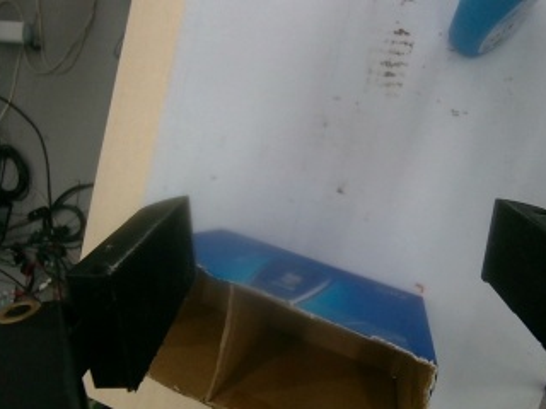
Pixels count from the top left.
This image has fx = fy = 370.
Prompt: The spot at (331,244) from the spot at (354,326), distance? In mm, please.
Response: about 163 mm

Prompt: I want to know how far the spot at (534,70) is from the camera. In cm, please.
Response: about 34.3 cm

